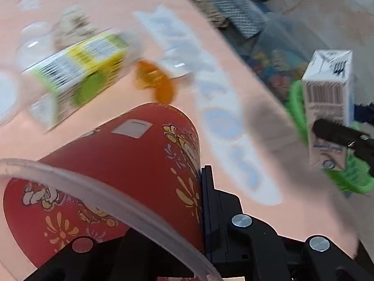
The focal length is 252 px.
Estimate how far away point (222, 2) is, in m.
1.206
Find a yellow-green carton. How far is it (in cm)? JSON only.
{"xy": [82, 73], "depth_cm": 20.8}
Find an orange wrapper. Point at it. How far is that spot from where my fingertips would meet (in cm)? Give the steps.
Where the fingertips would meet: pixel (194, 174), depth ≈ 13.1 cm
Orange wrapper: pixel (153, 83), depth ≈ 28.4 cm
Forward = object depth − fingertip depth = 28.4 − 13.1 = 15.3 cm
Right of the fingertips ≈ -4.8 cm
Down from the fingertips ≈ -6.4 cm
Distance = √(forward² + right² + down²) = √(15.3² + (-4.8)² + (-6.4)²) = 17.3 cm
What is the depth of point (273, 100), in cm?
40.9
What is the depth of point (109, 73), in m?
0.253
